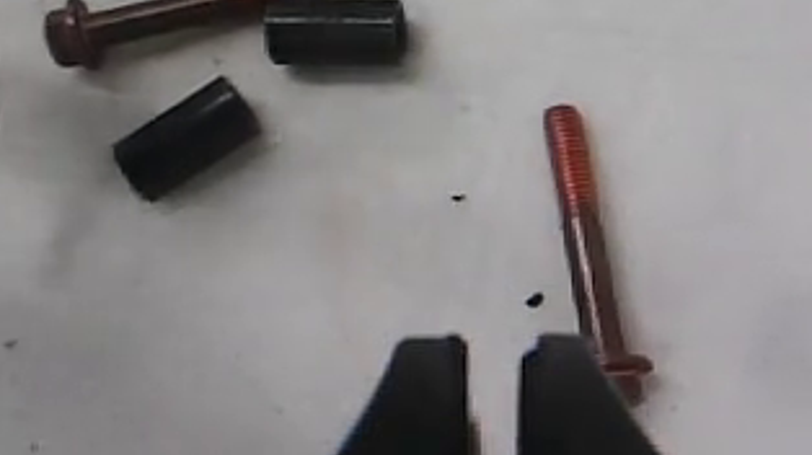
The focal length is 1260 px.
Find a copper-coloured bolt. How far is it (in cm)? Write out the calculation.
Location: (588, 257)
Endpoints: (548, 108), (632, 402)
Size in pixels = sqrt((632 - 548)^2 + (402 - 108)^2) = 306 px
Actual size: about 7.4 cm
Distance = focal length * actual size / size in pixels = 1260 * 7.4 / 306 = 30.5 cm
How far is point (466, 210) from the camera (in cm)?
32.1
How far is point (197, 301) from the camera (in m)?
0.323
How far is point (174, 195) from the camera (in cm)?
33.3
